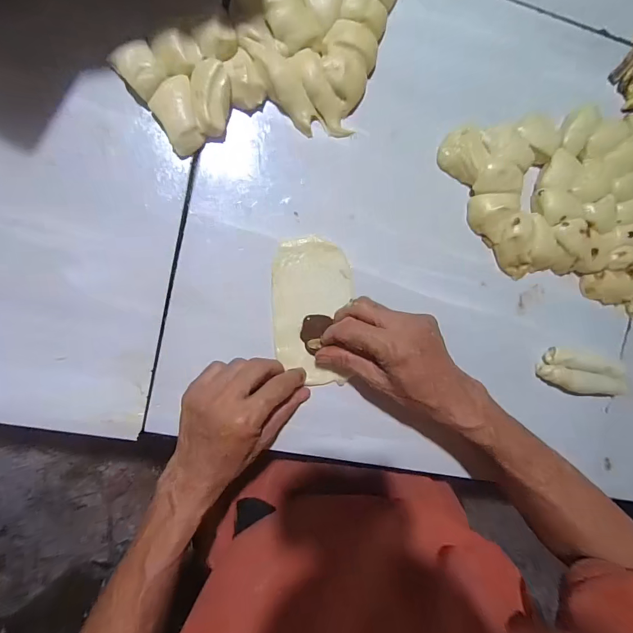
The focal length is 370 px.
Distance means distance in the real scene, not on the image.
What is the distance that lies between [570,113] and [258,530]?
1.706 feet

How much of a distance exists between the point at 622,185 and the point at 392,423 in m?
0.34

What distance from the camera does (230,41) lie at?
0.31 meters

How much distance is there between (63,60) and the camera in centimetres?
35.1

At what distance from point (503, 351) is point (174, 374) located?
1.140 ft

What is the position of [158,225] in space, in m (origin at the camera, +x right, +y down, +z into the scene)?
(-0.145, -0.083, 0.337)

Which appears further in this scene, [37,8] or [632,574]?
[37,8]

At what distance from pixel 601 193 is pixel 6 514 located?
1.01m

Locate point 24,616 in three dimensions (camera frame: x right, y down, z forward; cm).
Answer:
(-39.6, 40.8, 49.4)

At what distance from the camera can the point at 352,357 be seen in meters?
0.33

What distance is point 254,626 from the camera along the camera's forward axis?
0.25 m

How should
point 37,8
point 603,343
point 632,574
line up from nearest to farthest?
point 632,574, point 37,8, point 603,343

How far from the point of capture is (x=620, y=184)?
1.274 feet

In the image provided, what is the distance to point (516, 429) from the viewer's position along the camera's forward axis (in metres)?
0.33

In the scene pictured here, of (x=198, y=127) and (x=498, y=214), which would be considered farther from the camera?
(x=498, y=214)

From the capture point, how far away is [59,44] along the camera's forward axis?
345mm

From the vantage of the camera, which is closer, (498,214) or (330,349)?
(330,349)

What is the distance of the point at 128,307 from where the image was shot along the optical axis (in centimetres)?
33.6

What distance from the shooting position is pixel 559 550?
32.6 centimetres

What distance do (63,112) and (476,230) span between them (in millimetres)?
401

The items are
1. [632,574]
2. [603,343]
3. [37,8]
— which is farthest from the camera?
[603,343]

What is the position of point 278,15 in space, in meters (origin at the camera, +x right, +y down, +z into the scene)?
(-0.033, -0.260, 0.320)

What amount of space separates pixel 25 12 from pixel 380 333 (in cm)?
41.6
